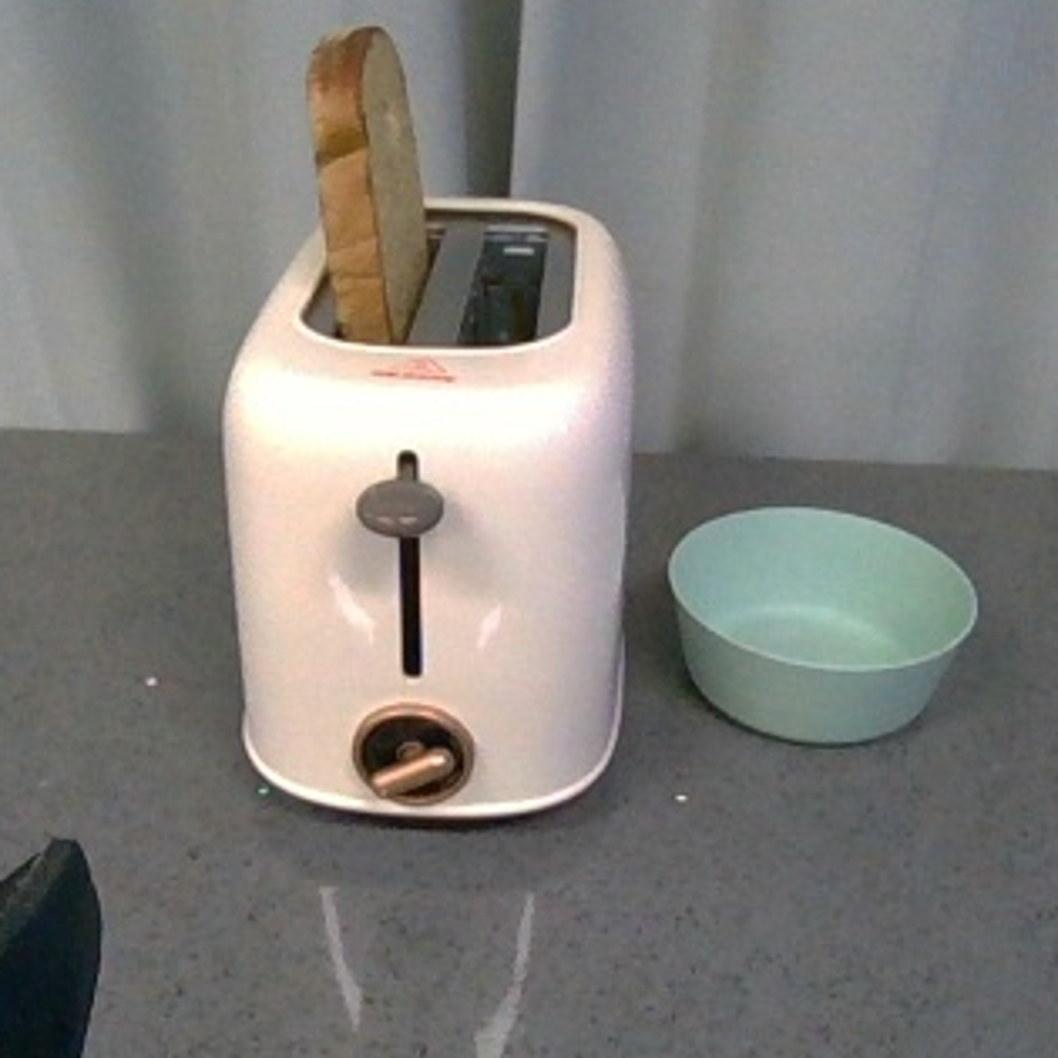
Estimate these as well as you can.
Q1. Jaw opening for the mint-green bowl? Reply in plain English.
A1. It measures about 114 mm.

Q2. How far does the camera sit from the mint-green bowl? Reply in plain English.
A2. The depth is 579 mm.

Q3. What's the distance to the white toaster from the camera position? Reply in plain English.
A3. 395 mm.

